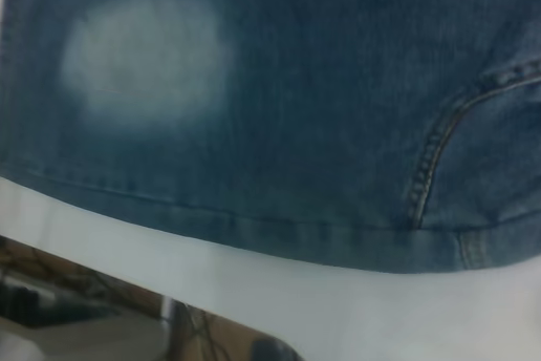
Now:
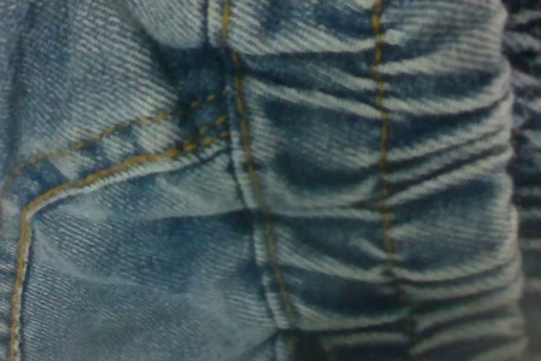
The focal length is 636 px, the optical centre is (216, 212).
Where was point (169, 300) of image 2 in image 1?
[530, 141]
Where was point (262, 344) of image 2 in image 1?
out of view
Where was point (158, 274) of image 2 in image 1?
[528, 129]
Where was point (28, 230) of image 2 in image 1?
[466, 110]
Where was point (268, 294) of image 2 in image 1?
out of view
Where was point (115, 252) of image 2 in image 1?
[510, 118]
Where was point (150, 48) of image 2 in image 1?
out of view
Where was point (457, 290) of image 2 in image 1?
out of view
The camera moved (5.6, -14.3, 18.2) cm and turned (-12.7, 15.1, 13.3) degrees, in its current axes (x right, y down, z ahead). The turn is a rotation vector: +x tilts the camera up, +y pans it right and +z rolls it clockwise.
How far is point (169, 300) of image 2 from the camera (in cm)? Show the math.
In image 1: (530, 141)
Lens distortion: small
With the camera's turn undone = (530, 141) rotated by (12.7, -15.1, -13.3) degrees = (315, -46)
Parallax in y = -46 - 300 = -346 px
Pixels from centre = -46 - 212 = -258 px
Depth = (focal length × move down - pixels from centre × move ahead) / parallax = (636 × (-14.3) - (-258) × 18.2) / (-346) = (-9094.8 - (-4695.6)) / (-346) = -4399.2 / (-346) = 12.7 cm
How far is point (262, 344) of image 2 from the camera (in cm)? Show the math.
In image 1: out of view, so can't triangulate
Estimated depth ≈ 12.4 cm
